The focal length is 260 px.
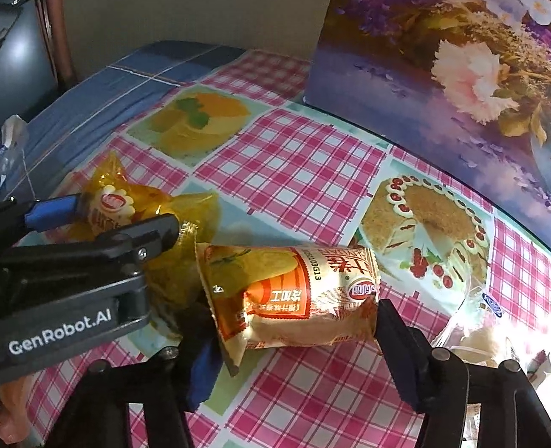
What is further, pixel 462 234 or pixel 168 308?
pixel 462 234

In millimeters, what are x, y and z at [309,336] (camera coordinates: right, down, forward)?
(13, 47, 103)

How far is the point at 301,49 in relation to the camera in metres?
0.321

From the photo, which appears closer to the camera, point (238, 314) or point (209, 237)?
point (238, 314)

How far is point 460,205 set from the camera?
0.190 metres

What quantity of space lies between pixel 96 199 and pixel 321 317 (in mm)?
141

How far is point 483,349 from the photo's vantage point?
8.6cm

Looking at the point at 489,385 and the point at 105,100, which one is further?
the point at 105,100

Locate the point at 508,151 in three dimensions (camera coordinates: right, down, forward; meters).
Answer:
(0.210, -0.070, 0.161)

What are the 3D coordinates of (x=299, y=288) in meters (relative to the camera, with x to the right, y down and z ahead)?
(0.009, 0.025, 0.100)

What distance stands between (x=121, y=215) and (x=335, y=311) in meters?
0.119

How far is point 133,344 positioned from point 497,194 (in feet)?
1.064

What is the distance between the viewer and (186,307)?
0.144 metres

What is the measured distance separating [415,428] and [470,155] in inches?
9.03

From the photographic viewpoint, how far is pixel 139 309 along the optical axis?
0.230 ft

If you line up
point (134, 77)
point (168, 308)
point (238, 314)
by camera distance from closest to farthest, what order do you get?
point (238, 314) < point (168, 308) < point (134, 77)

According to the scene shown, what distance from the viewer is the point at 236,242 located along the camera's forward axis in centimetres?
16.8

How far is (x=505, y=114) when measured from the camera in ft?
0.485

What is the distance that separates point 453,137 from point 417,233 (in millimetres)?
106

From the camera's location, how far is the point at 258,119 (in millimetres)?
243

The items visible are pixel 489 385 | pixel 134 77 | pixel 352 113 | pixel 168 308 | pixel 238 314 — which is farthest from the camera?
pixel 134 77

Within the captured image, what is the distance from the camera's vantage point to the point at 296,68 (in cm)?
31.2

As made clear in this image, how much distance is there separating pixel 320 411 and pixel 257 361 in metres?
0.045
